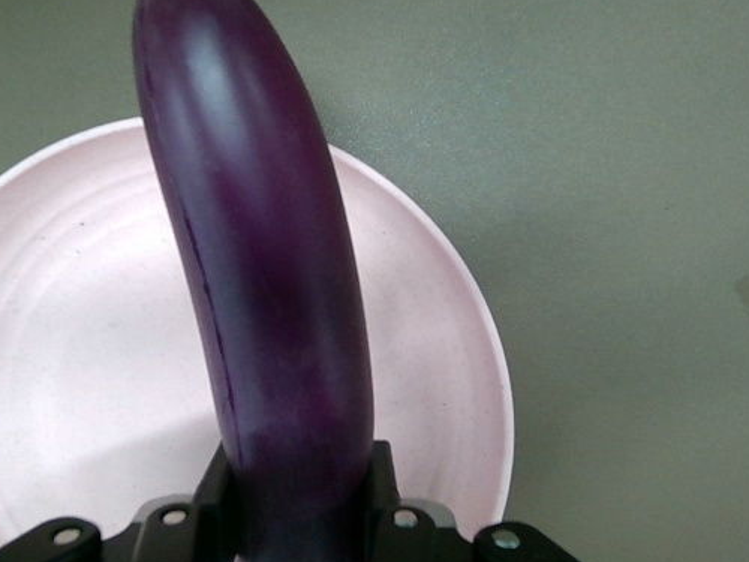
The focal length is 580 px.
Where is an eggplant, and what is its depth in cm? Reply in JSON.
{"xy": [234, 132], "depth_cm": 10.4}
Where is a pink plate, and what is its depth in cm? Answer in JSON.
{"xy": [44, 387], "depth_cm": 19.9}
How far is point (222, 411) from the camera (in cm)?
12.8
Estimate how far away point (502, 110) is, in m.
0.203
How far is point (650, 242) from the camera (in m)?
0.204
